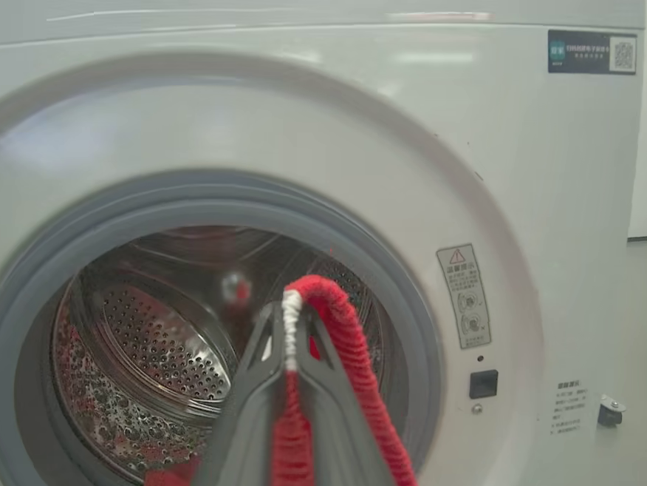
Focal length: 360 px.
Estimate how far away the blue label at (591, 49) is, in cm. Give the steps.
Real span ~ 2.4 cm
Endpoints: (591, 74), (592, 32)
Apparent span = sqrt((592 - 591)**2 + (74 - 32)**2) = 42 px
Distance from the camera = focal length * real span / apparent span = 360 * 2.4 / 42 = 20.6 cm
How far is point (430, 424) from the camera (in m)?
0.27
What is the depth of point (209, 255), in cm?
53.2
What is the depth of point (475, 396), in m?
0.26
